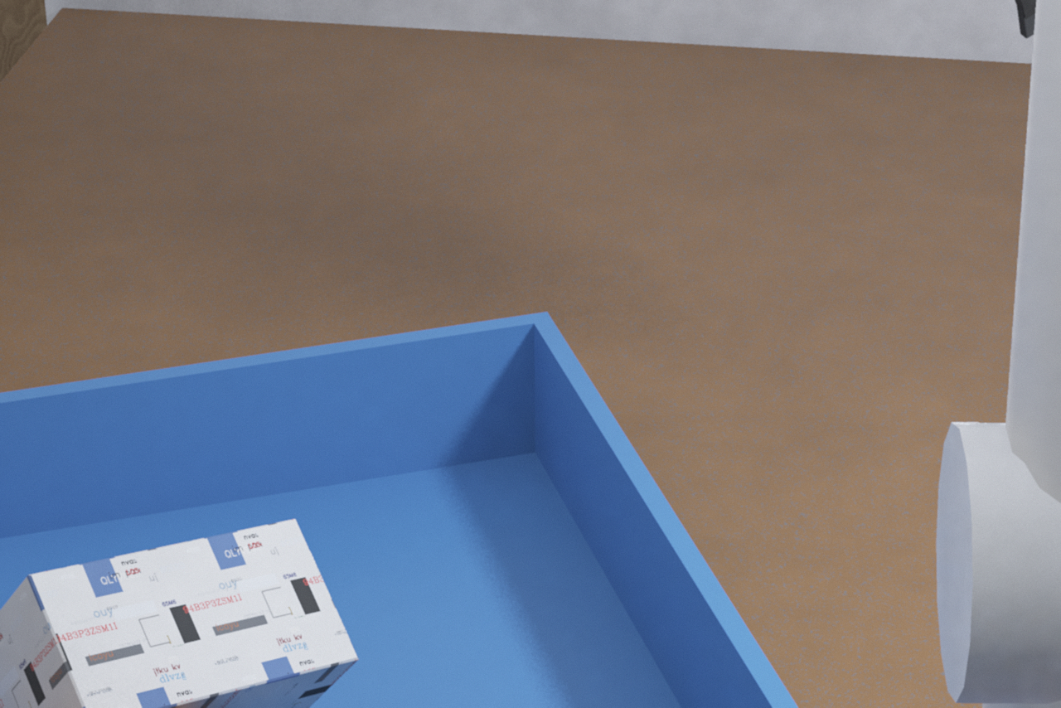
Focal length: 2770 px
The depth at the surface at 103,414 is 128 cm.
The direct distance between the surface at 356,292 and the surface at 162,668 works out to 49 cm.
The direct distance between the surface at 103,414 and the surface at 340,667 works out to 24 cm.
Measured in 3D, the distance from the surface at 906,283 to the surface at 1051,174 is 63 cm.
The surface at 356,292 is at a depth of 151 cm.
Looking through the camera, the surface at 1051,174 is about 88 cm away.
